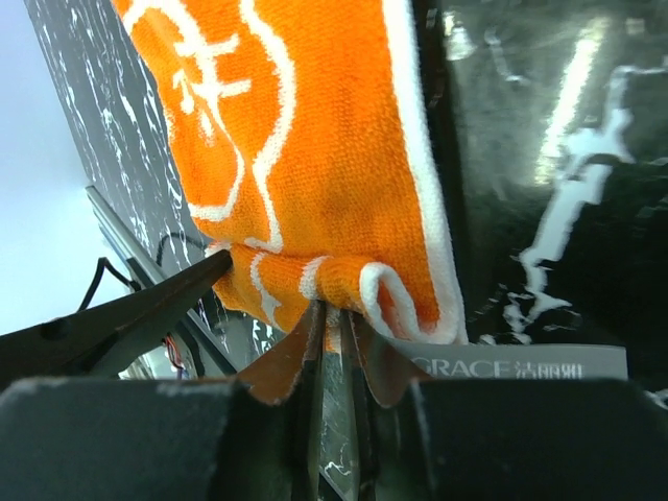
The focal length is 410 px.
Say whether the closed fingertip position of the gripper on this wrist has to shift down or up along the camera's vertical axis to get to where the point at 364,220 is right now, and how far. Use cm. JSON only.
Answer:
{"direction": "up", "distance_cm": 2.9}

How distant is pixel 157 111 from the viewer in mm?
259

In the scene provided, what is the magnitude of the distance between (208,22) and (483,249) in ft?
0.37

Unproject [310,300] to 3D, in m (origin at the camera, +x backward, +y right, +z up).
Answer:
(-0.141, -0.010, -0.016)

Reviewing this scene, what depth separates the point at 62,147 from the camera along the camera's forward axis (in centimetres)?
60.1

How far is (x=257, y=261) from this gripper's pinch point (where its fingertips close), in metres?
0.04

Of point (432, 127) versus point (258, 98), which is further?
point (258, 98)

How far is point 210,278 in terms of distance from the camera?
18.9 centimetres

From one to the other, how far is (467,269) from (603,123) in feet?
0.16

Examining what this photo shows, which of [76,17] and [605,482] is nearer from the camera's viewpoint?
[605,482]

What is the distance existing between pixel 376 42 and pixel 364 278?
0.198ft

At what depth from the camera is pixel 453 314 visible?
0.373ft

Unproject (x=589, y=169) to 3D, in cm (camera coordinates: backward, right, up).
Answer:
(-7.9, 4.9, 1.7)

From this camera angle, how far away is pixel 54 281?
0.70 metres

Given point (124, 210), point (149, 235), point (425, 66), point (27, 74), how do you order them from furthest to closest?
point (27, 74) > point (124, 210) > point (149, 235) > point (425, 66)

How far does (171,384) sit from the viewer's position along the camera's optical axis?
0.04 m

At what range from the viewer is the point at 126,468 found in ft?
0.10

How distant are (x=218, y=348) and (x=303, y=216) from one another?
0.882ft

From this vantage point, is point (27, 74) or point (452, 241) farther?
point (27, 74)

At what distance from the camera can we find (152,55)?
0.17 metres

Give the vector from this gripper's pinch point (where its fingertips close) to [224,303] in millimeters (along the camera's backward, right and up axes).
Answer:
(-61, -57, -5)

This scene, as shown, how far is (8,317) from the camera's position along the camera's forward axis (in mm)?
684

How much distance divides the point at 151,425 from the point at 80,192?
2.464 ft

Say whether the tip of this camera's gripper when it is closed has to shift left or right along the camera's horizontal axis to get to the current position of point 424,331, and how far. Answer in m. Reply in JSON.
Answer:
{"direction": "right", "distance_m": 0.027}

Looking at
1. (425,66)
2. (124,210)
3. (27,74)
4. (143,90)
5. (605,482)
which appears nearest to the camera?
(605,482)

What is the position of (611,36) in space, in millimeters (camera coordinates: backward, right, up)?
(-69, 47, 37)
